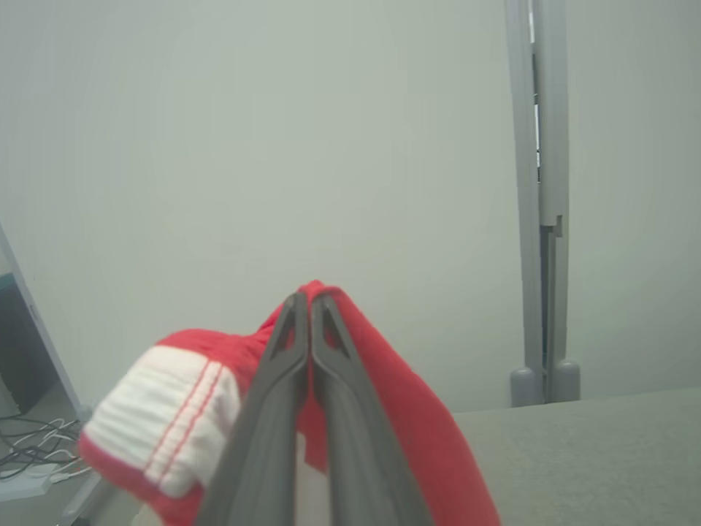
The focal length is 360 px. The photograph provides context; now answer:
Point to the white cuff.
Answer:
(168, 424)

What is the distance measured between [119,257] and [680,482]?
794mm

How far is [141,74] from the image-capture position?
0.544 m

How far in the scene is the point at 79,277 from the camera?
25.72 inches

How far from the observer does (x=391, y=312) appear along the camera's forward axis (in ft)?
2.075

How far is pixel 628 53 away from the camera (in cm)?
51.2

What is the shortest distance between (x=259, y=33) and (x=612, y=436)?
64.3 centimetres

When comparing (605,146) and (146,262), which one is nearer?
(605,146)

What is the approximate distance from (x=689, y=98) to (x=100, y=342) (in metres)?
1.080

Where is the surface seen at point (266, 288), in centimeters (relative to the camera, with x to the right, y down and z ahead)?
(-15.1, 4.7, 63.5)

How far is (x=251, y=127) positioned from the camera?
22.05 inches

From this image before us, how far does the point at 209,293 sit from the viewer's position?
2.117ft

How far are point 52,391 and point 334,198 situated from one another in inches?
58.88

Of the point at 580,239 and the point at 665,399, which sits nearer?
the point at 665,399

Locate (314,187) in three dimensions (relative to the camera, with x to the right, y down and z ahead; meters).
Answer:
(-0.059, -0.121, 0.580)

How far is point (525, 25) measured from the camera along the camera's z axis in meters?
0.514

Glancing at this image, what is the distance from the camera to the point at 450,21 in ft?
1.673

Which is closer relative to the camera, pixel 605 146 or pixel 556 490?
pixel 556 490
